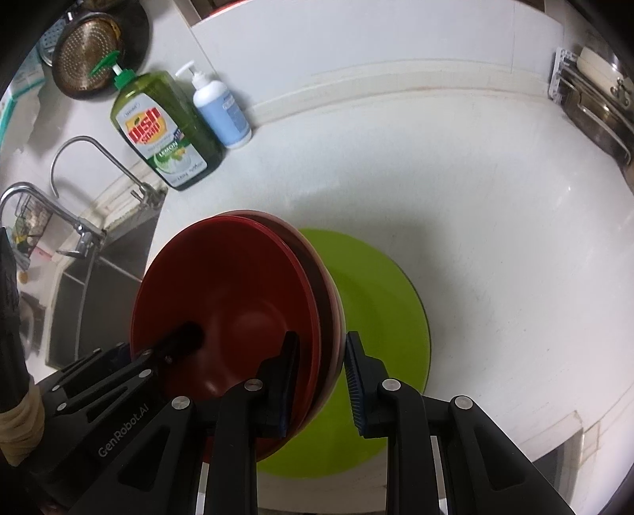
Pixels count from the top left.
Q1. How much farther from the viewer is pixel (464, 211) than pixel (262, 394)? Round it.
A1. 0.14 m.

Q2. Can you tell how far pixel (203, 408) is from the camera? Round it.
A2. 0.07 m.

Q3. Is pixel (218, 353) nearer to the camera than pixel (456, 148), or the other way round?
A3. Pixel (218, 353).

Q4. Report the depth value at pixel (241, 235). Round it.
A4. 0.12 m.

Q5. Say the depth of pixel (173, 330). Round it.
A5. 0.13 m.

